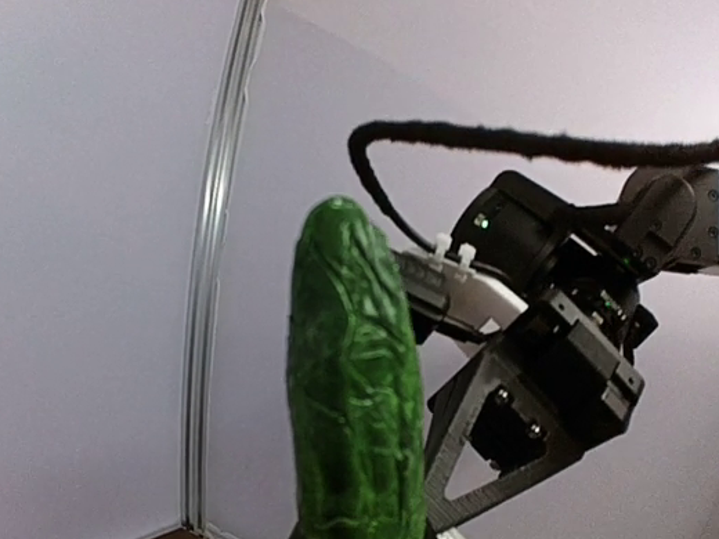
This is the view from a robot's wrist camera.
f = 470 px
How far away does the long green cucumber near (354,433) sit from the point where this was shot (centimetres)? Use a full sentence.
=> Looking through the camera, the long green cucumber near (354,433) is about 6.4 centimetres away.
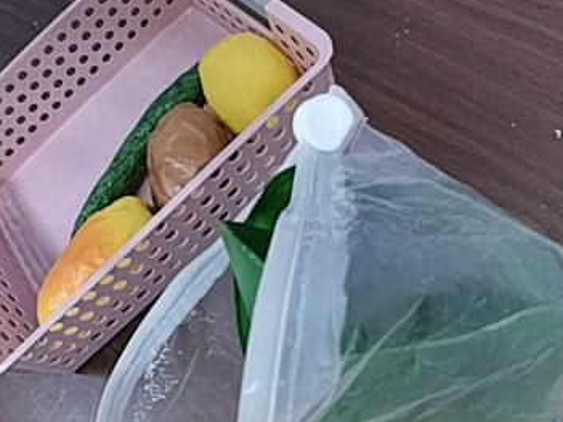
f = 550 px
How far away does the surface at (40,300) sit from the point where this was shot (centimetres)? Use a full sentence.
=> Looking through the camera, the surface at (40,300) is about 33.8 centimetres away.
